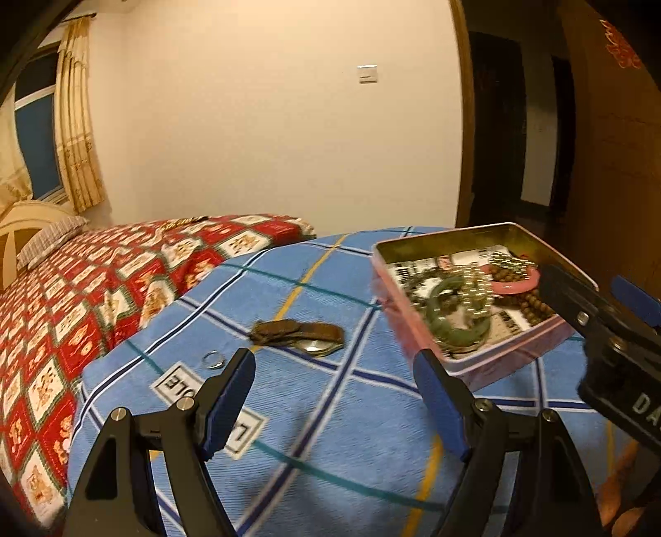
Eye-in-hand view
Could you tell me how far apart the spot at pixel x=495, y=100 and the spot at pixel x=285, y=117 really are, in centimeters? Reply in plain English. A string stretched from the spot at pixel x=495, y=100 to the spot at pixel x=285, y=117 would measure 226.7 centimeters.
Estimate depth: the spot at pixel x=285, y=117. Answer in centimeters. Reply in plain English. The distance from the camera to the spot at pixel x=285, y=117 is 111.0 centimeters.
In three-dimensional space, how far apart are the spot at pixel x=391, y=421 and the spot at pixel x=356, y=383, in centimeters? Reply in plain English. Between the spot at pixel x=391, y=421 and the spot at pixel x=356, y=383, the distance is 3.9 centimeters.
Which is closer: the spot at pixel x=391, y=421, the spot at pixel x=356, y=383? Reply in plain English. Depth-wise, of the spot at pixel x=391, y=421 and the spot at pixel x=356, y=383, the nearer is the spot at pixel x=391, y=421.
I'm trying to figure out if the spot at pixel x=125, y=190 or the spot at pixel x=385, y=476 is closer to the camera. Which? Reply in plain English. From the camera's viewpoint, the closer of the spot at pixel x=125, y=190 and the spot at pixel x=385, y=476 is the spot at pixel x=385, y=476.
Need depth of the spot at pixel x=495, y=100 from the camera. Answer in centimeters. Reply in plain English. From the lens, the spot at pixel x=495, y=100 is about 169.6 centimeters away.
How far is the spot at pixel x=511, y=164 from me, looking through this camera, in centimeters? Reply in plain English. From where the picture was taken, the spot at pixel x=511, y=164 is about 204.2 centimeters away.
